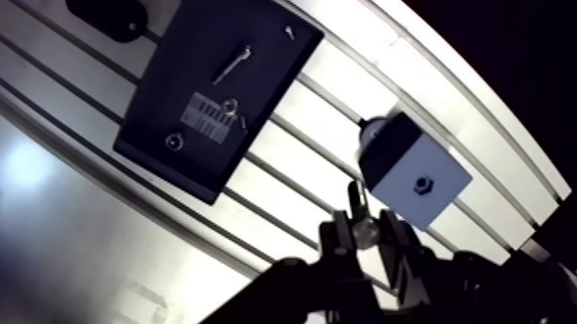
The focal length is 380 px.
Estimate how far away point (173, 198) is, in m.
0.43
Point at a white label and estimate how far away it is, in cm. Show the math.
Pixel: (205, 119)
Edge pixels: (187, 106), (229, 130)
Apparent size = √((229 - 187)² + (130 - 106)²) = 48 px
Real size ≈ 5.0 cm
Depth = focal length · real size / apparent size = 380 · 5.0 / 48 = 39.6 cm
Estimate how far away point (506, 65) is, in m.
1.13
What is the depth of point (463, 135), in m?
0.39
